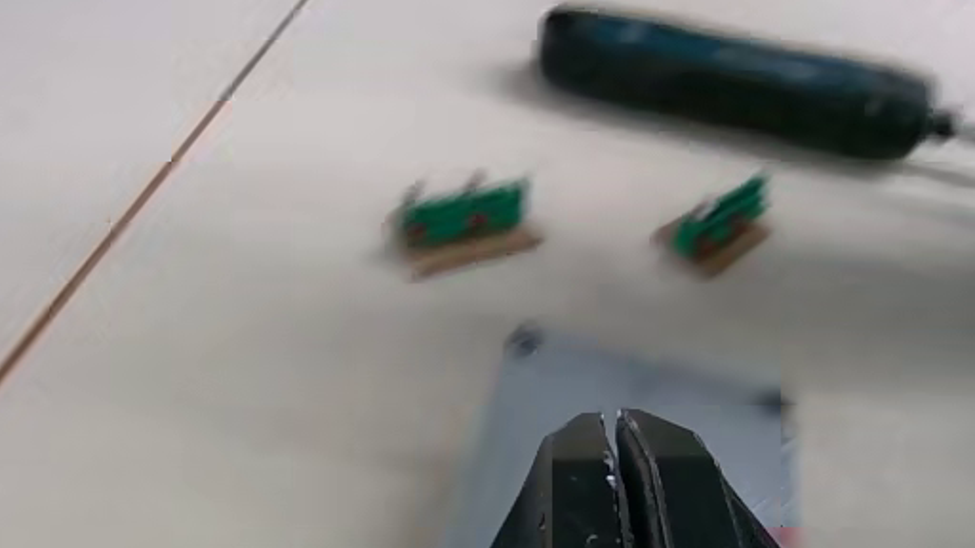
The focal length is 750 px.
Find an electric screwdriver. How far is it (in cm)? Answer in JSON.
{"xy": [739, 84], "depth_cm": 31.3}
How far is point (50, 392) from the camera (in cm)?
21.9
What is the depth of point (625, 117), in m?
0.328
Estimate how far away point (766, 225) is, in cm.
30.0
